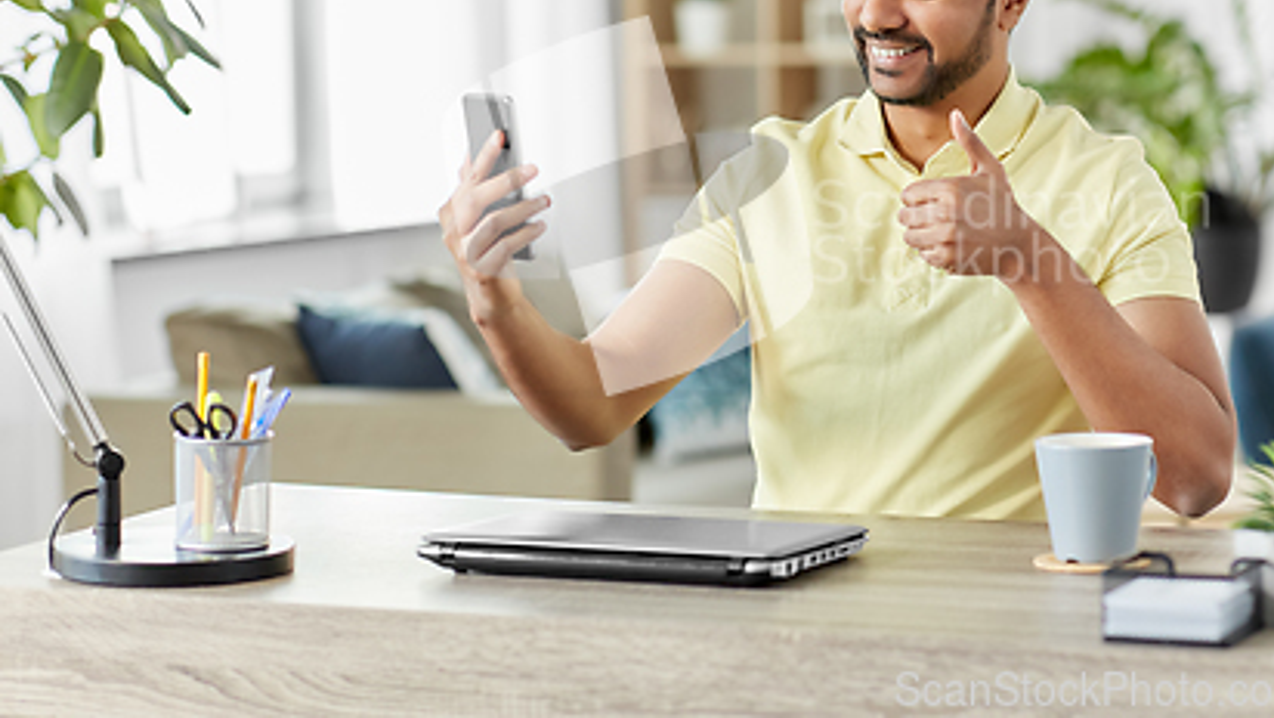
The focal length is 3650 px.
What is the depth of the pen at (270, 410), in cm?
270.1
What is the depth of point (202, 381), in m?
2.729
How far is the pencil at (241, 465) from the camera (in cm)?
269.9
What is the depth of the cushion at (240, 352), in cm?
515.8
